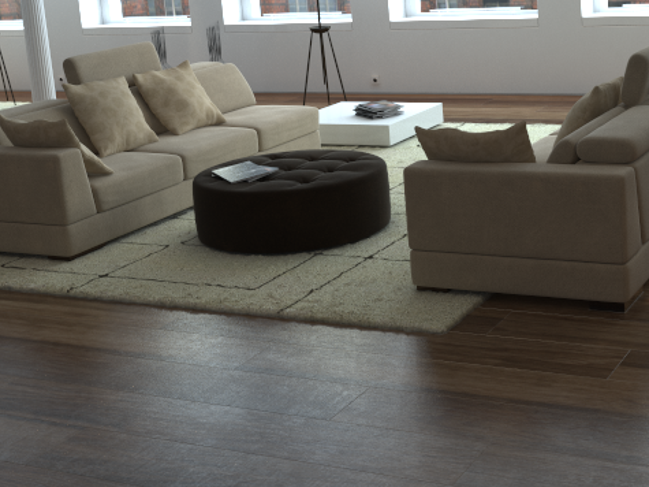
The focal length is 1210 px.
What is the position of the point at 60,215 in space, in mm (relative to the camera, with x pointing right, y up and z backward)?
(-1343, 151, -6374)

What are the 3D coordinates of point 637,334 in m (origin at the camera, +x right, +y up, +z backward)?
(1.22, -0.36, -4.71)

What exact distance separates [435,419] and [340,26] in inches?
296

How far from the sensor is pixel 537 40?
10.3 meters

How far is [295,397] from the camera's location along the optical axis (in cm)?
446

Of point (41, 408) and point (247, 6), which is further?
point (247, 6)

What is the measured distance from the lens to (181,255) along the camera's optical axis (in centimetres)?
638

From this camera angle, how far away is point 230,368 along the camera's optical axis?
15.8 ft

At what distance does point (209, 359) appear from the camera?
16.2ft

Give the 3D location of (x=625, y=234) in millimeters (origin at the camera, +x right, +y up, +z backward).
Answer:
(1218, 33, -4849)

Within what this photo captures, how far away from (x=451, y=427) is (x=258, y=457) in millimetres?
638

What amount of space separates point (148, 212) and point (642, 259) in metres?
2.99

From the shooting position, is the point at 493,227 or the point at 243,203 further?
the point at 243,203

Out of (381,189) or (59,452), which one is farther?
(381,189)

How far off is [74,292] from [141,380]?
4.18 feet

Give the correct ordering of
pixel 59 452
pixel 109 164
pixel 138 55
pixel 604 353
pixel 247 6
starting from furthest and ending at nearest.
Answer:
pixel 247 6 → pixel 138 55 → pixel 109 164 → pixel 604 353 → pixel 59 452

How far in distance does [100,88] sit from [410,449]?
406 cm

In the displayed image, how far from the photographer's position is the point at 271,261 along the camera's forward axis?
6.10 m

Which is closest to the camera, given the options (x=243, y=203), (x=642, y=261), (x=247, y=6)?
(x=642, y=261)

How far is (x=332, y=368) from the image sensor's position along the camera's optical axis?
185 inches

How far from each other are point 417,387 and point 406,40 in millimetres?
6906

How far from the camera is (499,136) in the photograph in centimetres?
511

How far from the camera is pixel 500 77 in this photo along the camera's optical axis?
10.5 meters
